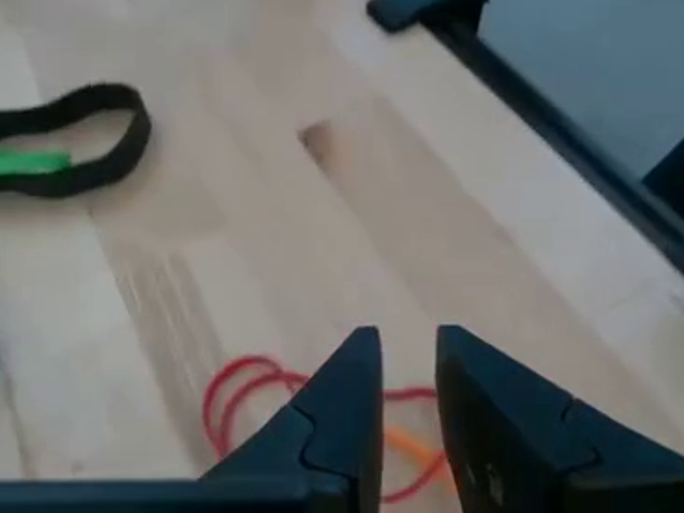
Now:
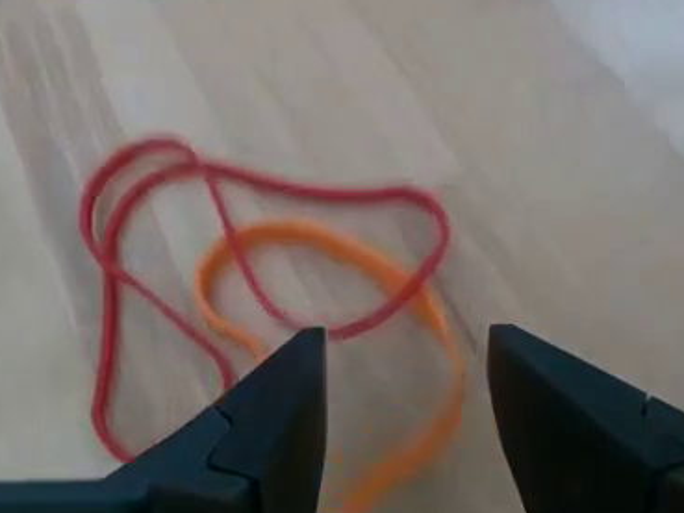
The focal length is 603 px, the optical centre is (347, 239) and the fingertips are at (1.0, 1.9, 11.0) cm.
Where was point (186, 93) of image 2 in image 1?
[267, 321]
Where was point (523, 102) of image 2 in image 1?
[500, 319]
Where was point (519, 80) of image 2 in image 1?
[497, 302]
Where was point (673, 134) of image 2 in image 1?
[605, 340]
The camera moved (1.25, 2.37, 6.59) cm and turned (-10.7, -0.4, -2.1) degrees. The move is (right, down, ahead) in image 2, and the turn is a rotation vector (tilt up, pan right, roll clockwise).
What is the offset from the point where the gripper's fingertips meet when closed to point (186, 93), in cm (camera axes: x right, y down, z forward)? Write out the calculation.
Same point in image 1: (267, 321)
Lens distortion: small
Corrected for the turn = (267, 321) rotated by (10.7, 0.4, 2.1) degrees = (271, 205)
Disparity in y = 205 - 93 = 112 px
Pixels from centre = 205 - 239 = -34 px
Depth = (focal length * move down - pixels from centre * move ahead) / disparity = (603 * 2.37 - (-34) * 6.59) / 112 = (1429.11 - (-224.06)) / 112 = 1653.17 / 112 = 14.8 cm
Right of the camera = (x - centre x) * depth / focal length = (186 - 347) * 14.8 / 603 = -4.0 cm
Down from the camera = (y - centre y) * depth / focal length = (93 - 239) * 14.8 / 603 = -3.6 cm
Offset = (right, down, depth) - fingertips = (-4.0, -3.6, 14.8) - (1.0, 1.9, 11.0) = (-5.0, -5.5, 3.8) cm
Between the fingers? no
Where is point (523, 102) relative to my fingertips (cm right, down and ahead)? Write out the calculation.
Same point in image 1: (500, 319)
Lens distortion: small
Corrected for the turn = (500, 319) rotated by (10.7, 0.4, 2.1) degrees = (502, 212)
Disparity in y = 212 - 102 = 110 px
Pixels from centre = 212 - 239 = -27 px
Depth = (focal length * move down - pixels from centre * move ahead) / disparity = (603 * 2.37 - (-27) * 6.59) / 110 = (1429.11 - (-177.93)) / 110 = 1607.04 / 110 = 14.6 cm
Right of the camera = (x - centre x) * depth / focal length = (523 - 347) * 14.6 / 603 = 4.3 cm
Down from the camera = (y - centre y) * depth / focal length = (102 - 239) * 14.6 / 603 = -3.3 cm
Offset = (right, down, depth) - fingertips = (4.3, -3.3, 14.6) - (1.0, 1.9, 11.0) = (3.3, -5.2, 3.6) cm
Between the fingers? no
